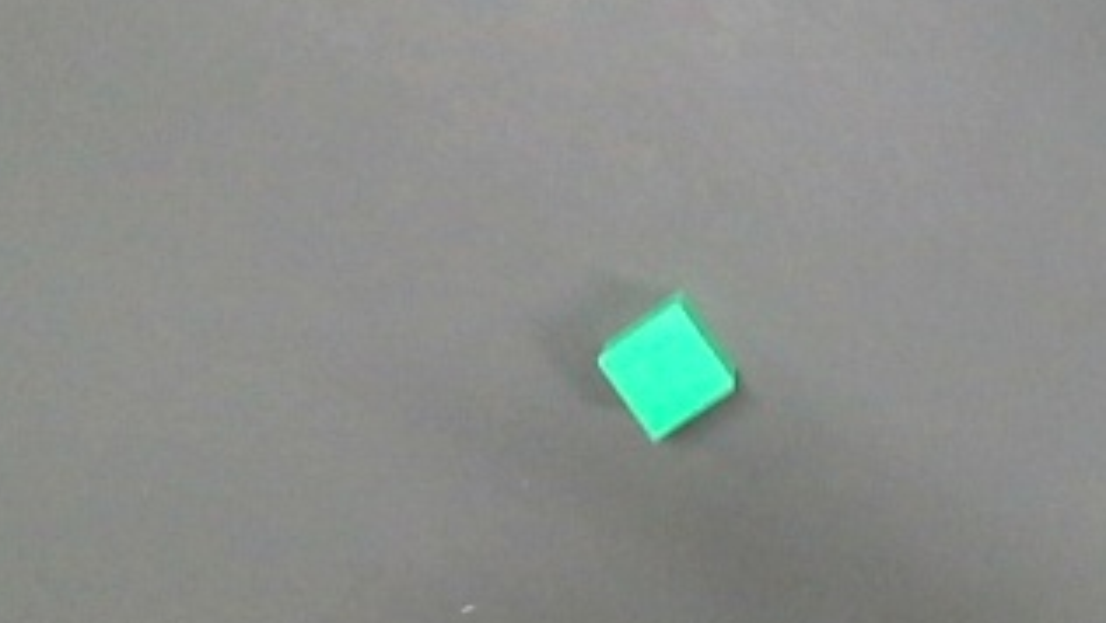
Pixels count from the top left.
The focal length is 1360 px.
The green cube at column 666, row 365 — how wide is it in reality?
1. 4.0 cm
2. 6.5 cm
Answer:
1
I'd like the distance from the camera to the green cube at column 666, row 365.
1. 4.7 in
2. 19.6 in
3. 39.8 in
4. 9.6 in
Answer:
2
